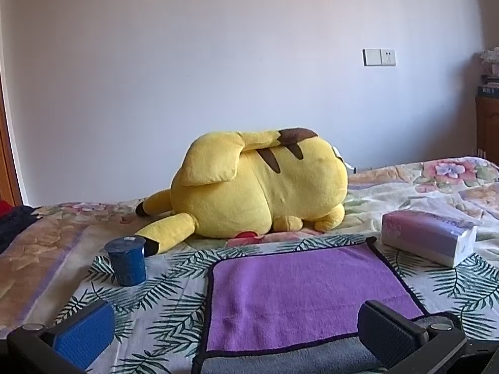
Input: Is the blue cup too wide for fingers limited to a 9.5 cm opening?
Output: No.
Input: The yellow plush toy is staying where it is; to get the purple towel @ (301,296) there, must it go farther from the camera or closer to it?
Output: Farther.
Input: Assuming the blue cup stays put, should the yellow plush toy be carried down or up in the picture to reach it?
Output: Down.
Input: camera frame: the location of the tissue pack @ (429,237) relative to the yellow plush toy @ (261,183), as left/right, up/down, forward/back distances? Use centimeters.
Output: Right 26.2 cm, down 10.2 cm and back 22.9 cm.
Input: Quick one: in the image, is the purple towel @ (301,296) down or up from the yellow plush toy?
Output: Down.
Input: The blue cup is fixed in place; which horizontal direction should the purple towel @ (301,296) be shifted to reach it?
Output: Left.
